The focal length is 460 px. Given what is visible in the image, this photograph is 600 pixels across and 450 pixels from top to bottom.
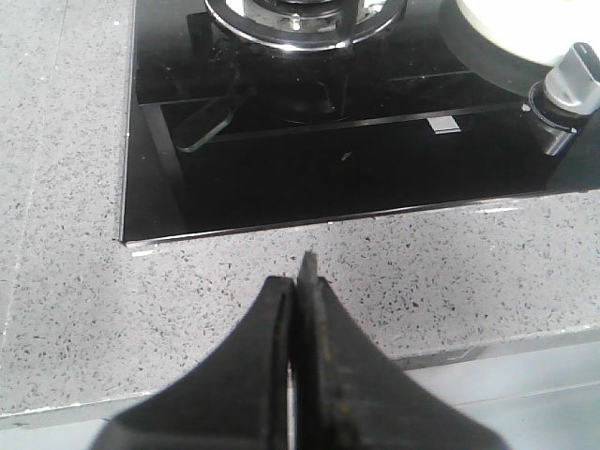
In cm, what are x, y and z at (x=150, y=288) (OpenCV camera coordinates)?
(-8.6, 4.8, 26.4)

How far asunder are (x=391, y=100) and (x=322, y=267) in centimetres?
14.4

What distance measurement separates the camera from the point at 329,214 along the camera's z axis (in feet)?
0.946

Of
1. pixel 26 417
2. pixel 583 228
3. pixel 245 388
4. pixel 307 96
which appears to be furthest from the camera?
pixel 307 96

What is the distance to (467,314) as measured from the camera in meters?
0.259

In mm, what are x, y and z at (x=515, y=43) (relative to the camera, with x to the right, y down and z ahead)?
(168, -126, 364)

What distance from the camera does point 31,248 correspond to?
0.910 feet

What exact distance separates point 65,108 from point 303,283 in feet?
0.952

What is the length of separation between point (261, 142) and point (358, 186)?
75 millimetres

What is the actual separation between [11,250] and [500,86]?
1.151ft

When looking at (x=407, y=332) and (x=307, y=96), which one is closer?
(x=407, y=332)

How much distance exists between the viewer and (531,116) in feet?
1.095

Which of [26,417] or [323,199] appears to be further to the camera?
[323,199]

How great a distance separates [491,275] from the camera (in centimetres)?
27.2

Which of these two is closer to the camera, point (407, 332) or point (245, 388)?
point (245, 388)

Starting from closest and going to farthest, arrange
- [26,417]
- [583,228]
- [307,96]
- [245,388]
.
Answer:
[245,388]
[26,417]
[583,228]
[307,96]

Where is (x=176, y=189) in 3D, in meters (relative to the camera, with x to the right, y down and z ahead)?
(-0.080, -0.009, 0.297)

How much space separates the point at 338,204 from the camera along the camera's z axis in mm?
292

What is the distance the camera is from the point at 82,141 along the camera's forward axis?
1.055ft

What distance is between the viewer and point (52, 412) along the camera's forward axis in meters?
0.232

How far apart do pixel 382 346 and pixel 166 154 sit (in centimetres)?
18.6

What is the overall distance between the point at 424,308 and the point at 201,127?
19.1 cm

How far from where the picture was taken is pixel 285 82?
349 millimetres
